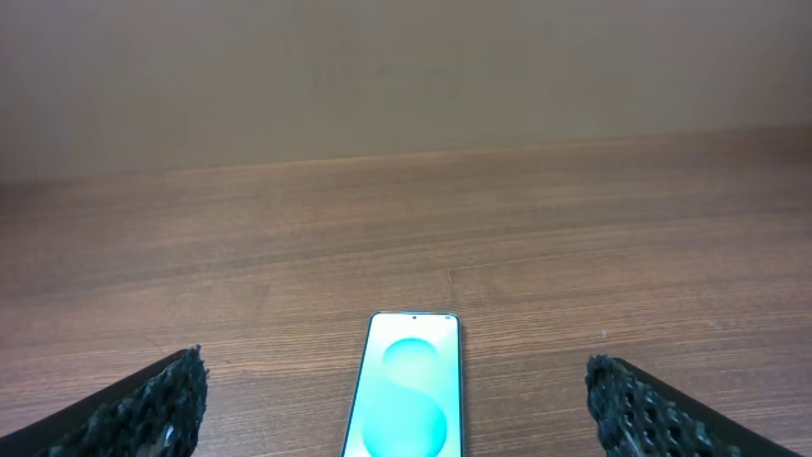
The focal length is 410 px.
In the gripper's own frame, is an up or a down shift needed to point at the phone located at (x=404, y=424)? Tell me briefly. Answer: The gripper should go down.
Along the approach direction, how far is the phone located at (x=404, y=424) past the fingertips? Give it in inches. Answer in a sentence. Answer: Ignoring sideways offset, the phone is ahead of the fingertips along the gripper's pointing direction by 4.0 inches.
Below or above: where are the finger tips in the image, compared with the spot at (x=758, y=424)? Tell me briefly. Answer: In the image, the finger tips are above the spot at (x=758, y=424).
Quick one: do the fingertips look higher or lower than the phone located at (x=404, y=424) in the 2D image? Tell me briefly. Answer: In the 2D image, the fingertips appear higher than the phone located at (x=404, y=424).
